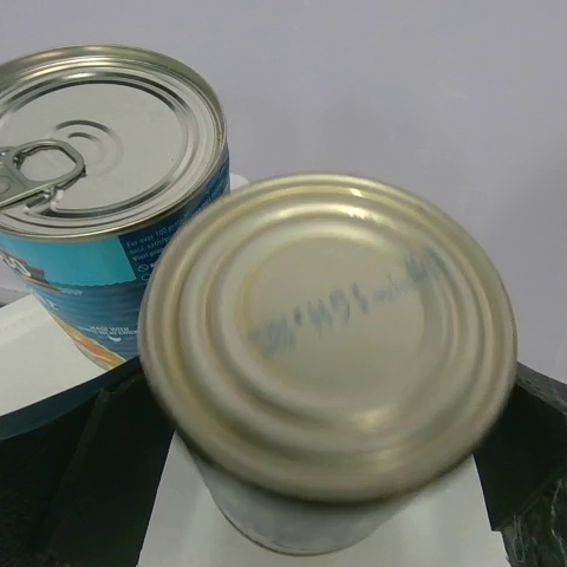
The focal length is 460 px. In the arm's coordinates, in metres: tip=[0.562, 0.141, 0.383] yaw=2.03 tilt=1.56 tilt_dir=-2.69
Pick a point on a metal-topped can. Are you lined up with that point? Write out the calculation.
Metal-topped can: pixel (327, 331)
Going straight down, the gripper lands at: (321, 346)
Offset right in the image: about -0.001 m
Offset up in the image: about -0.030 m (measured in the arm's xy plane; from this camera angle, the point appears above the landing spot)
Image right, in the arm's axes = (cos(yaw), sin(yaw)) = (cos(2.03), sin(2.03)) = (-0.443, 0.896)
Image up, in the arm's axes = (-sin(yaw), cos(yaw)) = (-0.896, -0.443)
Move = offset right * image right + offset up * image up = -0.001 * (-0.443, 0.896) + (-0.030) * (-0.896, -0.443) = (0.027, 0.012) m
Target = tip + move = (0.562, 0.141) + (0.027, 0.012) = (0.589, 0.153) m
Distance to move = sqrt(0.027^2 + 0.012^2) = 0.030 m
Lined up (within 0.02 m)? 0.030 >= 0.02, so no
